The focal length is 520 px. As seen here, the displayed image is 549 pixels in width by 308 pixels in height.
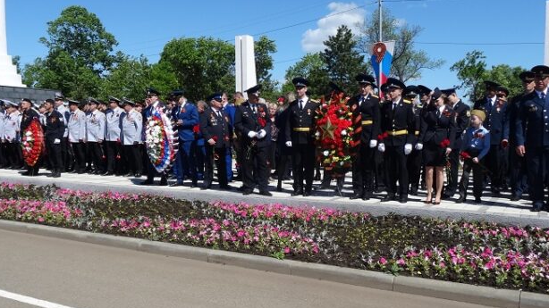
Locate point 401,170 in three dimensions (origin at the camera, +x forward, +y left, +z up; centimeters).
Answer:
(892, -221, -29)

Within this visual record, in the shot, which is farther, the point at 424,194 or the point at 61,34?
the point at 61,34

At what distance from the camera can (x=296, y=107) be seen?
9.65 metres

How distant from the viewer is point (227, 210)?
8820mm

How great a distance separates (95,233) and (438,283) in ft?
16.9

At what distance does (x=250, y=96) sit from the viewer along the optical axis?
1106 centimetres

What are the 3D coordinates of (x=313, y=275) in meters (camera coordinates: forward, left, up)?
(5.85, -0.44, -1.37)

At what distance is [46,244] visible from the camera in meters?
7.75

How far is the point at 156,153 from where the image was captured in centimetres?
1143

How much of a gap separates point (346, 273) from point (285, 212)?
2.82 m

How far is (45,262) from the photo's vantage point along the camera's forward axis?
21.8 feet

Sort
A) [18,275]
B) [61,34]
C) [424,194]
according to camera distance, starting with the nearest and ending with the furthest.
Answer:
[18,275] < [424,194] < [61,34]

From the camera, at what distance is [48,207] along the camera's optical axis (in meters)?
9.35

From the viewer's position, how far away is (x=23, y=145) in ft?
44.2

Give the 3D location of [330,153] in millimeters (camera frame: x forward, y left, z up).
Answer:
(9308, -1011, 17)

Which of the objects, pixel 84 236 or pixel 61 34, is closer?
pixel 84 236

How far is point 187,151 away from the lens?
11.5 metres

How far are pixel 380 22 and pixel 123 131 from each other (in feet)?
66.3

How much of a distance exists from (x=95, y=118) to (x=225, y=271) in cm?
922

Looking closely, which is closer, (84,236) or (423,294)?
(423,294)

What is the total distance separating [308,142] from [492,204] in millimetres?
3332

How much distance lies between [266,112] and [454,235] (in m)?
5.70

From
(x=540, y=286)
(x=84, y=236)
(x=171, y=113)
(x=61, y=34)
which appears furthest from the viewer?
(x=61, y=34)
